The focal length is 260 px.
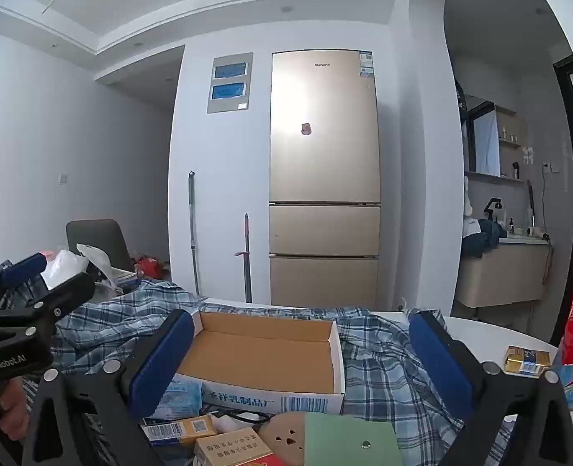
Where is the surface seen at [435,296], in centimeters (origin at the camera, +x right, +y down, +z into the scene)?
(80.9, 34.5, 120.0)

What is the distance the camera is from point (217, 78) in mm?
1680

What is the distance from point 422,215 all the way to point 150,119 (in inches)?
139.90

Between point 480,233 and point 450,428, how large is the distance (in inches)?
50.69

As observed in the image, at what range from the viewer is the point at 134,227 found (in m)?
2.96

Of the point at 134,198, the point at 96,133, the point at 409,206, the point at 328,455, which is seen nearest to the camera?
the point at 328,455

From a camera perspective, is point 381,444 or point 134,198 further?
point 134,198

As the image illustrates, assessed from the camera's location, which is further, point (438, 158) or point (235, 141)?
point (235, 141)

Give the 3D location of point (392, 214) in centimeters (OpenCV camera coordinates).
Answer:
(70.4, -12.8, 161.3)

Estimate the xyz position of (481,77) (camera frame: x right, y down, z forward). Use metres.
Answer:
(1.578, -1.300, 1.355)

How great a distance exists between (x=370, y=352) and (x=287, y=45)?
2026 millimetres

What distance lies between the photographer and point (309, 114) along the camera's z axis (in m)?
1.13

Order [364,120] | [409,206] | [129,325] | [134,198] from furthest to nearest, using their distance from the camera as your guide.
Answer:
[134,198] > [409,206] > [364,120] > [129,325]

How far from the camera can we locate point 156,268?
110.06 inches

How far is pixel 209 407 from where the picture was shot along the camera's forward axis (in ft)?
0.78

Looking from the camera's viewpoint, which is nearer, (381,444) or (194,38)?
(381,444)

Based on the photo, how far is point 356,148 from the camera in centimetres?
111.3

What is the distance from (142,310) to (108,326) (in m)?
0.08

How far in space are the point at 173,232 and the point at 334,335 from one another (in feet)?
5.85

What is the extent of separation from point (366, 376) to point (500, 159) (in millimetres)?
2025

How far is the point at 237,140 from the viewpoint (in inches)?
67.25

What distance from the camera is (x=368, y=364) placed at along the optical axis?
0.33 meters

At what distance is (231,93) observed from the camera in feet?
5.50
